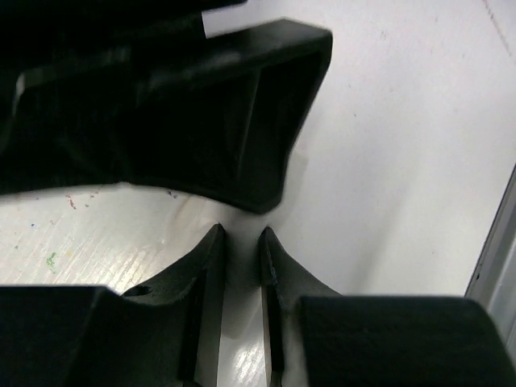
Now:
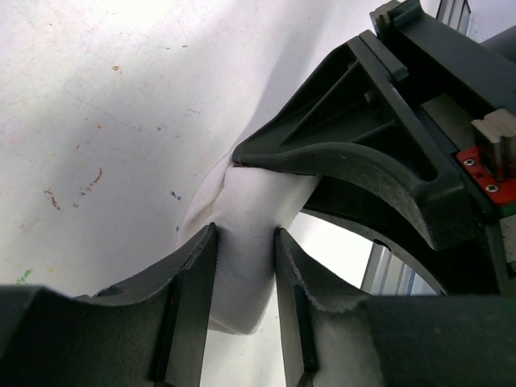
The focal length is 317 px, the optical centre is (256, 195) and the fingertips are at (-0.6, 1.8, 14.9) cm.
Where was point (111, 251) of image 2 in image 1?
[114, 240]
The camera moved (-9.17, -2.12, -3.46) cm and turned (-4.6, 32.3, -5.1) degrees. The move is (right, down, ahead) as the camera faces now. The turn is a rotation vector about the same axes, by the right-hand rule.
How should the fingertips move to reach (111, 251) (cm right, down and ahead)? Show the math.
In image 1: (114, 240)
Lens distortion: small
Without the rotation = (114, 240) rotated by (4.6, -32.3, 5.1) degrees = (-224, 202)
Parallax in x = -224 - 111 = -335 px
Pixels from centre = -224 - 256 = -480 px
Depth = (focal length * move right - pixels from centre * move ahead) / parallax = (317 * (-9.17) - (-480) * (-3.46)) / (-335) = (-2906.89 - 1660.8) / (-335) = -4567.69 / (-335) = 13.6 cm
Right of the camera = (x - centre x) * depth / focal length = (111 - 256) * 13.6 / 317 = -6.2 cm
Down from the camera = (y - centre y) * depth / focal length = (251 - 195) * 13.6 / 317 = 2.4 cm
From the fingertips = (right, down, depth) - fingertips = (-6.2, 2.4, 13.6) - (-0.6, 1.8, 14.9) = (-5.6, 0.6, -1.3) cm
Is that point where the fingertips would close? no
